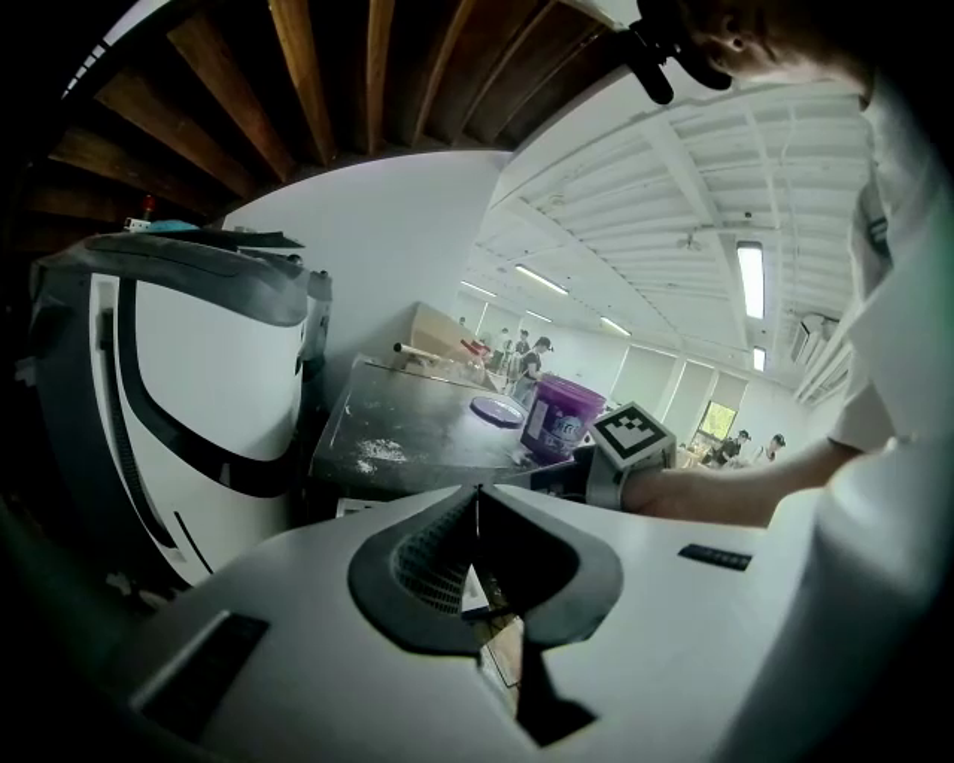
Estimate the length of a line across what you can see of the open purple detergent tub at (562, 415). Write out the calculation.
Actual span ≈ 13.0 cm
Opposite edges: (529, 410), (584, 435)
Span in pixels = √((584 − 529)² + (435 − 410)²) = 60 px
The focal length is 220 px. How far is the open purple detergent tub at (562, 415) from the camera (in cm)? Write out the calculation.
Distance from the camera = focal length × actual span ÷ span in pixels = 220 × 13.0 ÷ 60 = 47.7 cm
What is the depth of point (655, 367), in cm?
431.6
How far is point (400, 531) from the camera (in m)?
0.066
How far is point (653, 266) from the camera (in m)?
2.211
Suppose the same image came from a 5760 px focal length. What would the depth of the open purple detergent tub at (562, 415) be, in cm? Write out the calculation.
Distance from the camera = focal length × actual span ÷ span in pixels = 5760 × 13.0 ÷ 60 = 1248.0 cm
